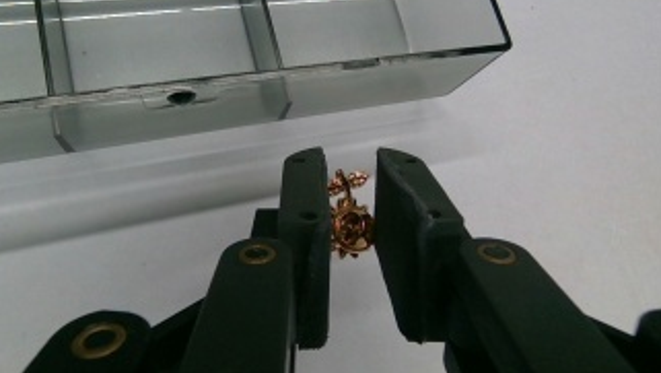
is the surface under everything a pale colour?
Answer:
yes, it's pale
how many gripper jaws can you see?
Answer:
two
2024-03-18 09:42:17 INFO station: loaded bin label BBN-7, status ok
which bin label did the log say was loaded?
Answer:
the bin label loaded was BBN-7.
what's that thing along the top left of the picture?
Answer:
it's a clear plastic box with dividers inside.
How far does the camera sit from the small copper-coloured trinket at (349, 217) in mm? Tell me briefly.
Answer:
104mm.
